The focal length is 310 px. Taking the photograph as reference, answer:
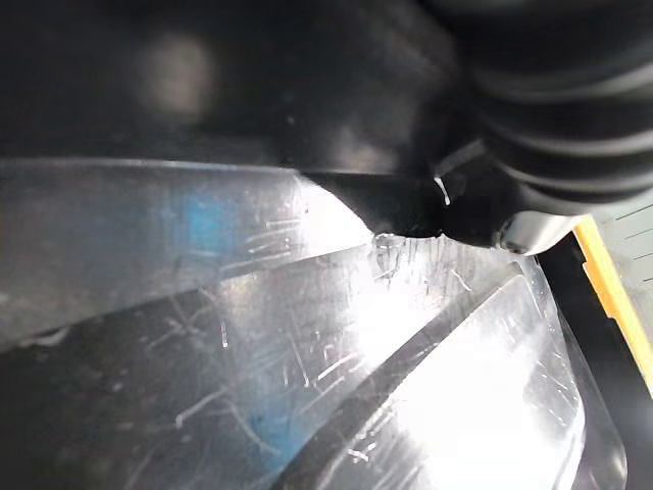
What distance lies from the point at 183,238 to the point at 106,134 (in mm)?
29

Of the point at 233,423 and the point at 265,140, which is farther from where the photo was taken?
the point at 265,140

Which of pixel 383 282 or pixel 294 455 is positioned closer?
pixel 294 455

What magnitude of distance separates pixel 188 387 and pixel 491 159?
8.8cm

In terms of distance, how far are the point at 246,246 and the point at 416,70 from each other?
6.2cm

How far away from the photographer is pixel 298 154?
9.5 cm

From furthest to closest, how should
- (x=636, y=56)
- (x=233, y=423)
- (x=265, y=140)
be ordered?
(x=265, y=140), (x=233, y=423), (x=636, y=56)

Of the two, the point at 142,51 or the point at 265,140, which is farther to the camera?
the point at 265,140

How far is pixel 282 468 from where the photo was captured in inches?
2.77

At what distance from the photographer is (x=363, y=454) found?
8.7cm

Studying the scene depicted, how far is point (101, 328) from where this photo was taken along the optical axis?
0.209 ft

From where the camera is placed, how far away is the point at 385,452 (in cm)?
8.7

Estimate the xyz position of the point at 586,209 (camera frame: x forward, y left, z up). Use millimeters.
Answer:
(72, -58, 10)

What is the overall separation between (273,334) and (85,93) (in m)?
0.067

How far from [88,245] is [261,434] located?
0.191ft

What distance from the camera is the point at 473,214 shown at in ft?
0.338

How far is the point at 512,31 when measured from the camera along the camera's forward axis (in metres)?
0.049

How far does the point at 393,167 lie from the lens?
0.345 ft

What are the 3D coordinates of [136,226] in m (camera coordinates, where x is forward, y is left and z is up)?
(0.077, 0.050, 0.007)

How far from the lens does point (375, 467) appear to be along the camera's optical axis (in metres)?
0.084

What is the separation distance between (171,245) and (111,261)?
0.53 inches

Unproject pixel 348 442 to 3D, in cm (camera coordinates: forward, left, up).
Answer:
(8.9, -0.3, -5.4)

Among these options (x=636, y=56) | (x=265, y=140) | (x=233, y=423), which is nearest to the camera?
(x=636, y=56)
